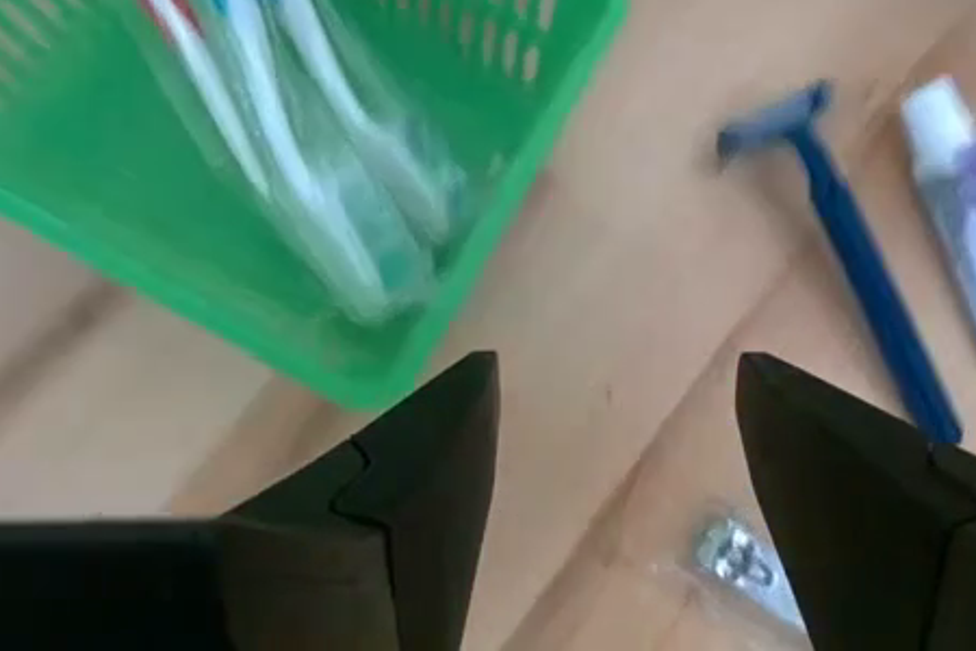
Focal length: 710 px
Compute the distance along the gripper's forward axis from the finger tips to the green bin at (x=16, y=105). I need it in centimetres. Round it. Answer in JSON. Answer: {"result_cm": 9}
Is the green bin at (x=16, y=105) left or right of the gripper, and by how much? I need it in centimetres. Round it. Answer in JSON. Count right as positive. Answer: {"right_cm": -16}
